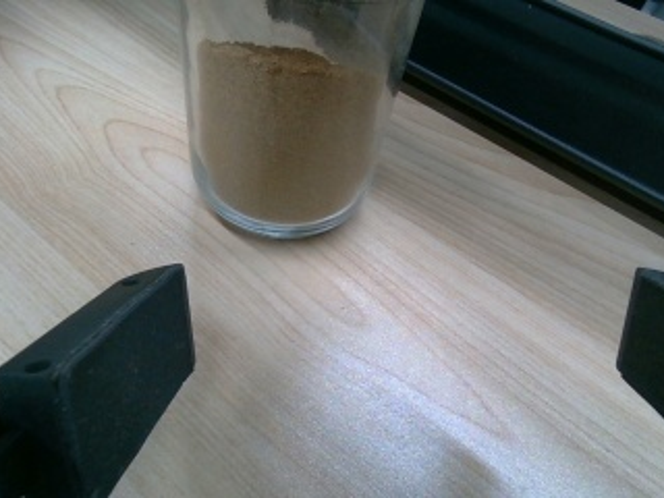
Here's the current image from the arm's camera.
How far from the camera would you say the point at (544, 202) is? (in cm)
13.4 cm
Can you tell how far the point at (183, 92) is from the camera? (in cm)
14.3 cm
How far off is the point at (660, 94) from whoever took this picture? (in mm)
176 mm
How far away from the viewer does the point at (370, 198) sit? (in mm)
124 mm
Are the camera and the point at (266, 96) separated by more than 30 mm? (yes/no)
Yes
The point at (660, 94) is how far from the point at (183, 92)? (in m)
0.186 m
